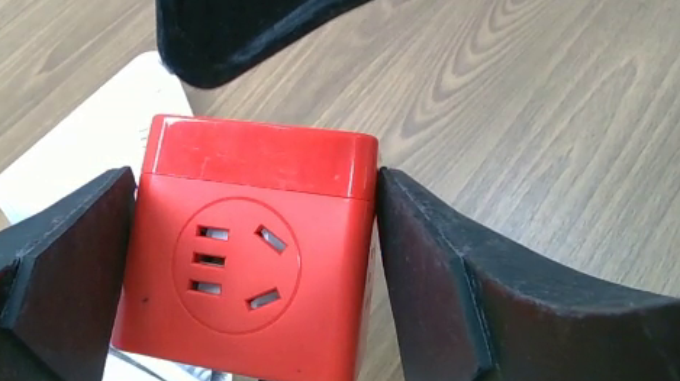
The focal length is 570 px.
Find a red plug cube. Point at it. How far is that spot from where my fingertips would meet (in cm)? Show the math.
Where the fingertips would meet: pixel (255, 180), depth ≈ 14.9 cm
Red plug cube: pixel (250, 262), depth ≈ 12.8 cm
Forward = object depth − fingertip depth = 12.8 − 14.9 = -2.1 cm
Right of the fingertips ≈ 0.0 cm
Down from the fingertips ≈ 1.7 cm
Straight-line distance = √(forward² + right² + down²) = √((-2.1)² + 0.0² + 1.7²) = 2.7 cm
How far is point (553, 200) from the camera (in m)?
0.267
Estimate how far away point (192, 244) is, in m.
0.131
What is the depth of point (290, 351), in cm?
12.3
